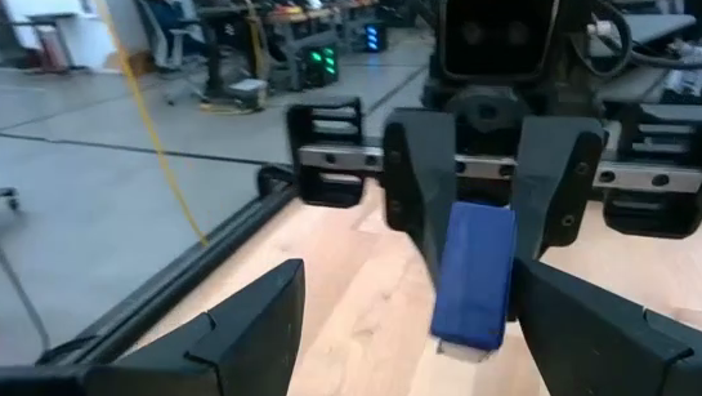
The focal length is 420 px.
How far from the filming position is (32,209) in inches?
101.19

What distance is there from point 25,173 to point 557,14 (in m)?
3.83

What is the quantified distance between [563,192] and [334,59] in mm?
4846

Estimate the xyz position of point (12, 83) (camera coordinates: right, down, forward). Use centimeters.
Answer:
(-434.0, -147.0, 548.8)

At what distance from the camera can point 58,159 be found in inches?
130.38

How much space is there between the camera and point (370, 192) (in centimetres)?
62.0

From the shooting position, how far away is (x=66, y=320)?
168.1 cm

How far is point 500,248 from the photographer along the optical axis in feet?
0.33

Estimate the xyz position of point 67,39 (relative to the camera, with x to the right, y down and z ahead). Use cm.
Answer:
(-364.6, -204.1, 548.4)

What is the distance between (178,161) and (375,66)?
9.846ft

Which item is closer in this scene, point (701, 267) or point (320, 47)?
point (701, 267)

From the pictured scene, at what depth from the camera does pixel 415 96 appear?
4009 millimetres

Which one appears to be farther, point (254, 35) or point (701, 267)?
point (254, 35)

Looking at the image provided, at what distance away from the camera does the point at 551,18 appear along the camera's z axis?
6.25 inches

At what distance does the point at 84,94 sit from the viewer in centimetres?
512.9

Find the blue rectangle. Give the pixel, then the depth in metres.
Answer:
[473, 279], 0.098 metres

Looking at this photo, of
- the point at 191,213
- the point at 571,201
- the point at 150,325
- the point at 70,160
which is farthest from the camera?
the point at 70,160

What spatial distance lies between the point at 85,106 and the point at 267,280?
18.203ft
